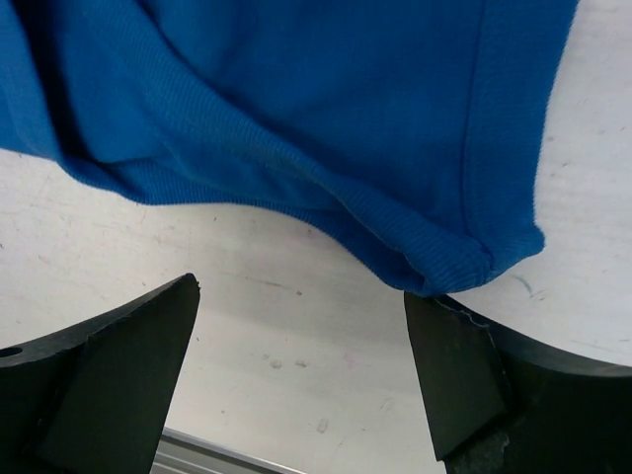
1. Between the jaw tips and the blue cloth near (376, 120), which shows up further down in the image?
the jaw tips
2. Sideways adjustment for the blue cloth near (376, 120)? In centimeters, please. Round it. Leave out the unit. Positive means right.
3
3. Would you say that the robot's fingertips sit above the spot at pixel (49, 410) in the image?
yes
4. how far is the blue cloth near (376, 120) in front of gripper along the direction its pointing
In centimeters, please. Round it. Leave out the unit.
4
